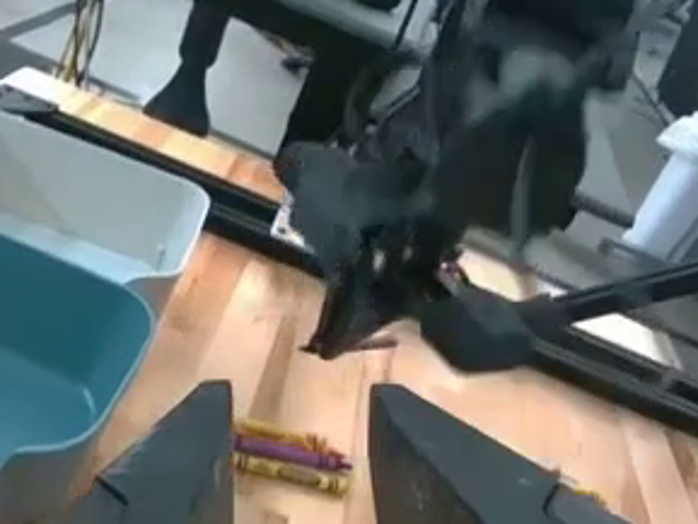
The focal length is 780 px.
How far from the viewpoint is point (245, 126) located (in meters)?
3.15

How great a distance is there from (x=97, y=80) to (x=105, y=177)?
2.58 meters

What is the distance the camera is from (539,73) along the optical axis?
1.160 ft

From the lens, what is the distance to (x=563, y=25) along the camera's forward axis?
38.4cm

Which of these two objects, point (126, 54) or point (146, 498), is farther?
point (126, 54)

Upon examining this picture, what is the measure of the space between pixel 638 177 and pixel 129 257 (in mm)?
3734

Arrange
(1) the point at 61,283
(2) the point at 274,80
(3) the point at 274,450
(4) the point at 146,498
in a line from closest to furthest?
(4) the point at 146,498 → (1) the point at 61,283 → (3) the point at 274,450 → (2) the point at 274,80

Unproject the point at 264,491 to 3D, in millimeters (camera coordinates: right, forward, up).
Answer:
(-52, 472, -140)

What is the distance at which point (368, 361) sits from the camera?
24.95 inches

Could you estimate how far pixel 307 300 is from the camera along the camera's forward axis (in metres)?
0.67

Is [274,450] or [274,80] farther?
[274,80]

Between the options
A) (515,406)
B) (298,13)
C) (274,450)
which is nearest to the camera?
(274,450)

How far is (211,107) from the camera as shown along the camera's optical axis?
3.18m

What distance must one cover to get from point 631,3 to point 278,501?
1.073ft

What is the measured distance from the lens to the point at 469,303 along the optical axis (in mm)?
427

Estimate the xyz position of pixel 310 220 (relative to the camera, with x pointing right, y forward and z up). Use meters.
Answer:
(-0.022, 0.417, 0.022)

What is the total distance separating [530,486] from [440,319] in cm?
34.7

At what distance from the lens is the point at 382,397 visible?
10.2 cm

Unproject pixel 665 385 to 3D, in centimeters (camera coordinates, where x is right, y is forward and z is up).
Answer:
(28.7, 76.5, -11.4)

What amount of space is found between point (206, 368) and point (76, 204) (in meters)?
0.17

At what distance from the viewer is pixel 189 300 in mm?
601

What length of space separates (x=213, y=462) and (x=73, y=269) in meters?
0.40

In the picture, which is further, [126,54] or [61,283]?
[126,54]
